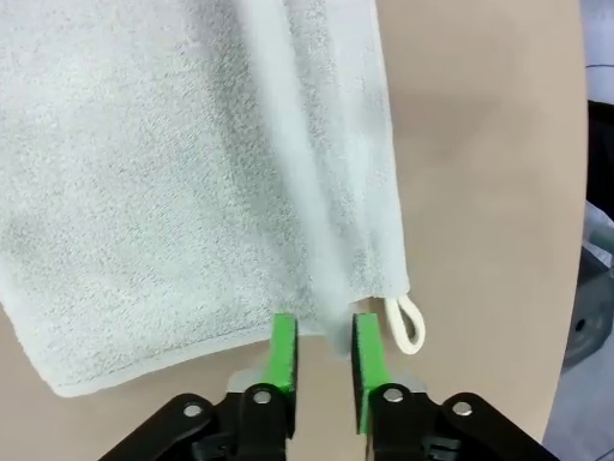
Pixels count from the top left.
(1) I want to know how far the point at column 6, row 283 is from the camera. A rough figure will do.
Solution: 6 inches
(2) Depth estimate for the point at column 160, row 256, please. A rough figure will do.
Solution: 7 inches
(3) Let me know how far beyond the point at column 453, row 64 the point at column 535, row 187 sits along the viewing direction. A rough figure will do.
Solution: 1 inch
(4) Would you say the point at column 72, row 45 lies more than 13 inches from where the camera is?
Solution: no
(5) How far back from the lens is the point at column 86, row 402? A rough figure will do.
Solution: 7 inches
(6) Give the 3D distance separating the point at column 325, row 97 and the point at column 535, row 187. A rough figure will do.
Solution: 5 inches
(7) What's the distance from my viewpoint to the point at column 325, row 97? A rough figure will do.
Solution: 6 inches
